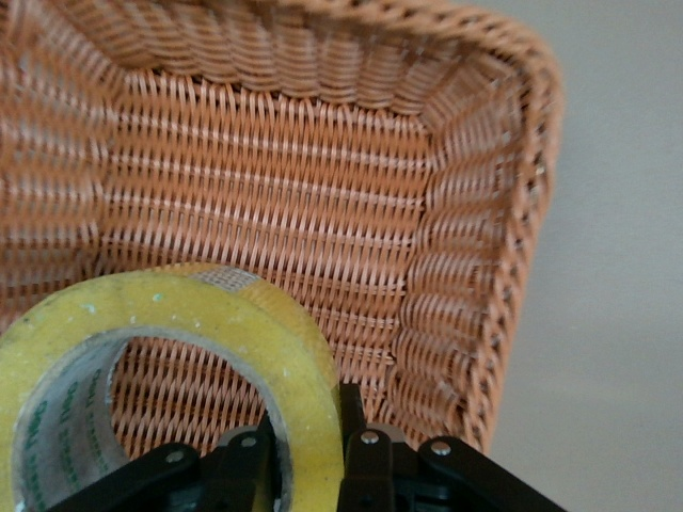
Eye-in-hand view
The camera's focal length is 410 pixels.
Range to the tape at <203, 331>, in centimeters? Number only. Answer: 12.0
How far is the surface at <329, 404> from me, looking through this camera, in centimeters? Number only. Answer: 12.3
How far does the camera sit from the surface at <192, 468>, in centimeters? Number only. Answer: 10.8
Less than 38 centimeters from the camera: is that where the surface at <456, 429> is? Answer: yes
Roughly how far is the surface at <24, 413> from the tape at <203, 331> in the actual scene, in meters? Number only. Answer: 0.059
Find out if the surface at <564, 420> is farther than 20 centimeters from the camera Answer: yes
